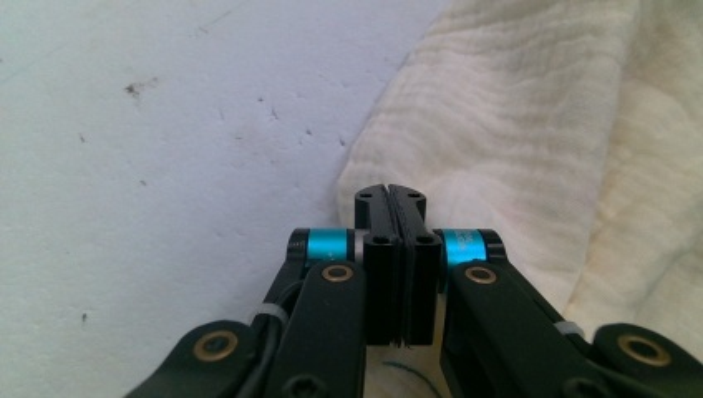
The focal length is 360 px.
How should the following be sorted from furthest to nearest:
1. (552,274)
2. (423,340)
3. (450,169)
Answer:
1. (450,169)
2. (552,274)
3. (423,340)

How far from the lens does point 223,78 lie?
0.152 metres

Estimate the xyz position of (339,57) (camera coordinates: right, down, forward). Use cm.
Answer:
(-0.6, -6.4, 16.1)

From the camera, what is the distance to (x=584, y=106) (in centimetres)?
14.2

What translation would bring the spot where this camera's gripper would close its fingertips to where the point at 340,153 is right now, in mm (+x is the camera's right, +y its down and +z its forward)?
(-14, -25, 29)

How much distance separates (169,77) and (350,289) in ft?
0.431

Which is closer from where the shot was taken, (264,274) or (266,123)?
(264,274)

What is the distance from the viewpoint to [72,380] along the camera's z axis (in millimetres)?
106

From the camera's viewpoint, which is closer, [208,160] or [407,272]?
[407,272]

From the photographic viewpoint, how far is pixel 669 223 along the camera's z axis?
5.03 inches

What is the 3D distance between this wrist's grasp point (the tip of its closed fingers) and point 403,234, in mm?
28

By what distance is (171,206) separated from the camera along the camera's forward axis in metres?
0.129

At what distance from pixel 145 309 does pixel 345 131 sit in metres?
0.095

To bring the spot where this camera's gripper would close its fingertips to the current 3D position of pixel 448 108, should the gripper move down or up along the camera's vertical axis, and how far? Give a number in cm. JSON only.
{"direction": "up", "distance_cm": 4.4}

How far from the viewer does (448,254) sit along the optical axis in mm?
83

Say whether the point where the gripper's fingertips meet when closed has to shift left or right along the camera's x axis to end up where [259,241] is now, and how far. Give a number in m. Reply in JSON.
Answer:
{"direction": "left", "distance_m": 0.042}

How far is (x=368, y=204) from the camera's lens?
0.095 metres

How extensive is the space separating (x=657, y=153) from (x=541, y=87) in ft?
0.189

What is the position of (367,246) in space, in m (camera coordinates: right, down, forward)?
(0.003, 0.010, 0.080)

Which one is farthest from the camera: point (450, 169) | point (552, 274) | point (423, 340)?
point (450, 169)

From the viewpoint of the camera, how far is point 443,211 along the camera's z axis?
0.119 metres

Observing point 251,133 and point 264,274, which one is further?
point 251,133

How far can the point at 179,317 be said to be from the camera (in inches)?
4.53

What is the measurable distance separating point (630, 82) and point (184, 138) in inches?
8.09

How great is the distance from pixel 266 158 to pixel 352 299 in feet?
0.287

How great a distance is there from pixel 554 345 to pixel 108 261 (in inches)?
5.14

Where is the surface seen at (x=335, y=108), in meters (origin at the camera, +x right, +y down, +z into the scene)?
(-0.007, -0.038, 0.150)
